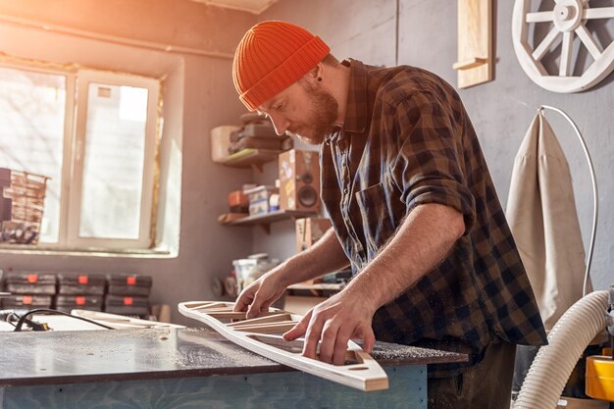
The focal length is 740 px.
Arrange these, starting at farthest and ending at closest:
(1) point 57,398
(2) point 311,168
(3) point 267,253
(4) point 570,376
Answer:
(3) point 267,253
(2) point 311,168
(4) point 570,376
(1) point 57,398

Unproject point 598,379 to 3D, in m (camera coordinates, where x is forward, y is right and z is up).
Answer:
(2.37, 0.94, -0.56)

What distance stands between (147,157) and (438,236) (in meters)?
4.69

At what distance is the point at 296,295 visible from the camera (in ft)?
15.1

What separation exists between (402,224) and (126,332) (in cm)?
79

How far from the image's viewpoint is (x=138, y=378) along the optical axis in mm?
1144

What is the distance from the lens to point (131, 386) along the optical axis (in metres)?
1.18

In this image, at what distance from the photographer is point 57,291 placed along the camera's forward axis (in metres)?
4.88

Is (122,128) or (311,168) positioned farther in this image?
(122,128)

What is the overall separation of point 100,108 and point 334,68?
13.7 ft

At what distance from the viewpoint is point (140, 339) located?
166 centimetres

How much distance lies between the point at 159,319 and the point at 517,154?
10.2ft

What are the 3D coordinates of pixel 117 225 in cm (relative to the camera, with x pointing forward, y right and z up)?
(571, -147, -16)

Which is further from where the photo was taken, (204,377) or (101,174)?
(101,174)

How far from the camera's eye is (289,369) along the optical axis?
4.14 ft

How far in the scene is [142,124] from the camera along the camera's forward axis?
19.2ft

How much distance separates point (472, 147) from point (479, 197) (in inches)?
4.8

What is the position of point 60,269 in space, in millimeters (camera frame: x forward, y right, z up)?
(5121, -1716, -450)

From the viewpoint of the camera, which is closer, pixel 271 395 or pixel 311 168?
pixel 271 395

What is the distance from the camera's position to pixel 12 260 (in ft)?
16.4

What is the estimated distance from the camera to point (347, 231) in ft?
6.44

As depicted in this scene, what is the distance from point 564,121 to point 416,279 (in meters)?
1.89

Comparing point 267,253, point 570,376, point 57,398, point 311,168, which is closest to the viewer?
point 57,398
